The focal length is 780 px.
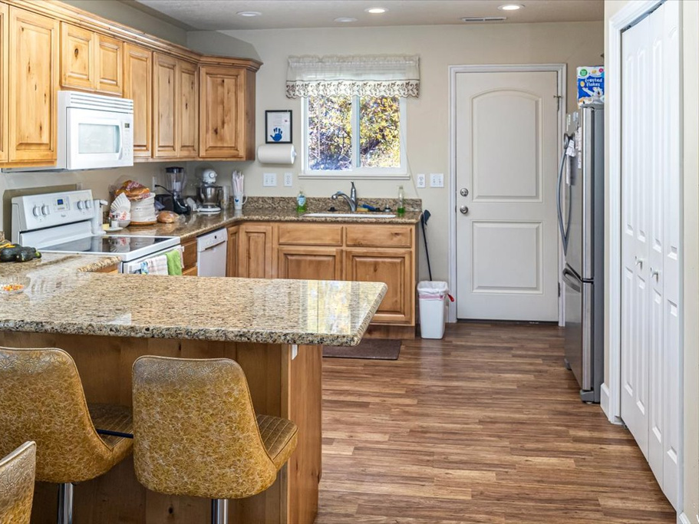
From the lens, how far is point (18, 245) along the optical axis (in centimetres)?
368

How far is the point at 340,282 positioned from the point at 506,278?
354 centimetres

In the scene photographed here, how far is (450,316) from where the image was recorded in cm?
619

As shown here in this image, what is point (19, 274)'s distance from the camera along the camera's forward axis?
318 cm

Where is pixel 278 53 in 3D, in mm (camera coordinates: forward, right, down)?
(6242, -571, -1670)

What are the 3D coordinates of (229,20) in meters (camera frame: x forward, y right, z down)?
(5.77, -0.89, -1.79)

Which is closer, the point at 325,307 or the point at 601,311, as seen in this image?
the point at 325,307

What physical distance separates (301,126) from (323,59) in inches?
21.8

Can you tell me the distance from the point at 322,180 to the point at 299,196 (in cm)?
24

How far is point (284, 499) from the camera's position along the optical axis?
230cm

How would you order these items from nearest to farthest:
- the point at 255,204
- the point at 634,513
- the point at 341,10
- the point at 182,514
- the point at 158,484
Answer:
the point at 158,484, the point at 182,514, the point at 634,513, the point at 341,10, the point at 255,204

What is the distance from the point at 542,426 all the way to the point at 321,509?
136 cm

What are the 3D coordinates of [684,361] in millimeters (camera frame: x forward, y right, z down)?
(2611, 1118, 333)

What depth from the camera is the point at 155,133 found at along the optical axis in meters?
5.06

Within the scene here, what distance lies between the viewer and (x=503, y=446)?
350 cm

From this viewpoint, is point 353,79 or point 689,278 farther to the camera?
point 353,79

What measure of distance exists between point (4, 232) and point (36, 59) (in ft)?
3.10

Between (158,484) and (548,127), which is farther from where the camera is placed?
(548,127)

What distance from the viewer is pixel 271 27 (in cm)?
610

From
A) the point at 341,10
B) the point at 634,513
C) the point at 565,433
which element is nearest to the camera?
the point at 634,513

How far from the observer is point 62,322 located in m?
2.17

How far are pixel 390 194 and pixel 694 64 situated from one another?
3842 mm

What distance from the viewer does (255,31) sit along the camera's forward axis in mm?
6228
